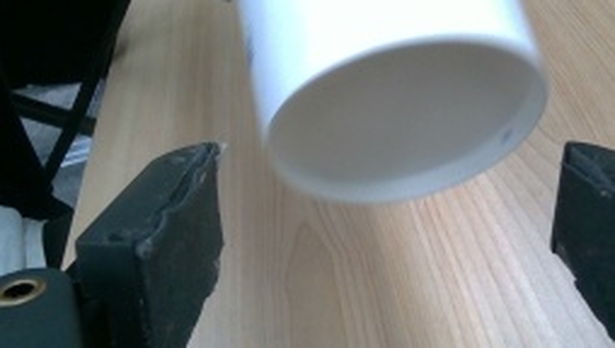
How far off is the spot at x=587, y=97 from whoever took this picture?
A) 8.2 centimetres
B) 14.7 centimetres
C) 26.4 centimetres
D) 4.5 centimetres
C
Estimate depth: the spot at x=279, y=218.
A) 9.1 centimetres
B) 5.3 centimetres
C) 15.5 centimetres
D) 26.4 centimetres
D
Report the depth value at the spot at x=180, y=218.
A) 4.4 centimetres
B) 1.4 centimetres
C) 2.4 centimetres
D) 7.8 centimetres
D
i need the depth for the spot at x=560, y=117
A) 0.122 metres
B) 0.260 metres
B
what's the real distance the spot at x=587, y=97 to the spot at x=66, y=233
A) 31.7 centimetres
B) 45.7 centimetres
A
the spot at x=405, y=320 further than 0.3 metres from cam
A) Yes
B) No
B
